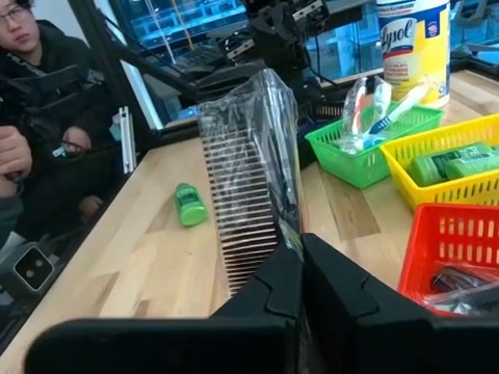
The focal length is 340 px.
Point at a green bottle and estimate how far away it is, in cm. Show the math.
Position in the image: (193, 214)
Edges: (176, 207), (201, 201)
Apparent size = sqrt((201 - 176)^2 + (207 - 201)^2) = 26 px
Physical size: about 3.7 cm
Distance from the camera = focal length * physical size / apparent size = 340 * 3.7 / 26 = 48.4 cm
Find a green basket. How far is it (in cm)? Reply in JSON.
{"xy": [362, 169], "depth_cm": 41.4}
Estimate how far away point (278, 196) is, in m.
0.112
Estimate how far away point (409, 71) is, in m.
0.565
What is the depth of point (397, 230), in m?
0.356
